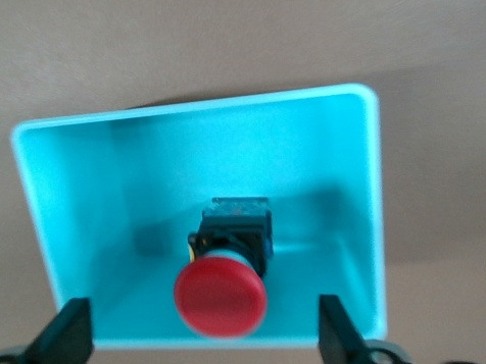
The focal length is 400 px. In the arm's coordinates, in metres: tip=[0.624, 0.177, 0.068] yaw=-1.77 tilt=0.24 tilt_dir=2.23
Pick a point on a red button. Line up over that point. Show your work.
Red button: at (220, 291)
Going straight down, the gripper lands at: (207, 306)
Error right in the image ≈ 0.006 m
Error up in the image ≈ 0.010 m
Image right, in the arm's axes = (cos(yaw), sin(yaw)) = (cos(-1.77), sin(-1.77)) = (-0.198, -0.980)
Image up, in the arm's axes = (-sin(yaw), cos(yaw)) = (0.980, -0.198)
Move = error right × image right + error up × image up = 0.006 × (-0.198, -0.980) + 0.010 × (0.980, -0.198) = (0.009, -0.008) m
Target = tip + move = (0.624, 0.177) + (0.009, -0.008) = (0.633, 0.169) m
Distance to move = √(0.009² + (-0.008)²) = 0.012 m
Lined up before the move (within 0.02 m)? 0.012 < 0.02, so yes
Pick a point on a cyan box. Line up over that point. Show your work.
Cyan box: at (96, 204)
Going straight down, the gripper lands at: (207, 306)
Error right in the image ≈ -0.065 m
Error up in the image ≈ 0.029 m
Image right, in the arm's axes = (cos(yaw), sin(yaw)) = (cos(-1.77), sin(-1.77)) = (-0.198, -0.980)
Image up, in the arm's axes = (-sin(yaw), cos(yaw)) = (0.980, -0.198)
Move = error right × image right + error up × image up = -0.065 × (-0.198, -0.980) + 0.029 × (0.980, -0.198) = (0.041, 0.058) m
Target = tip + move = (0.624, 0.177) + (0.041, 0.058) = (0.665, 0.235) m
Distance to move = √(0.041² + 0.058²) = 0.071 m
Lined up before the move (within 0.02 m)? 0.071 ≥ 0.02, so no
